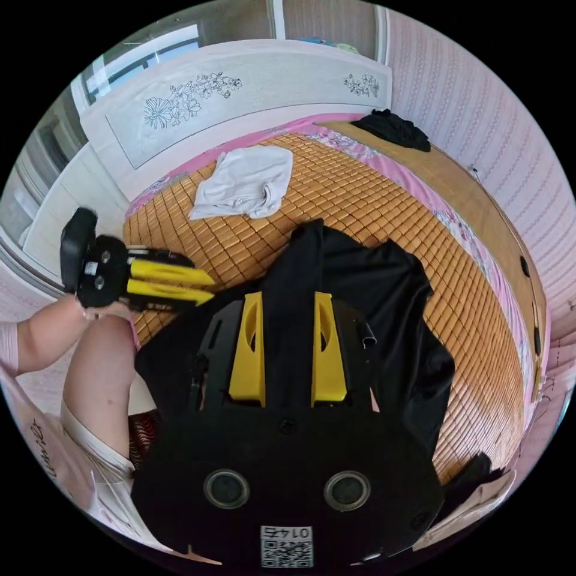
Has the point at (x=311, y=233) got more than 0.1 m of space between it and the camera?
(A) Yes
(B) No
A

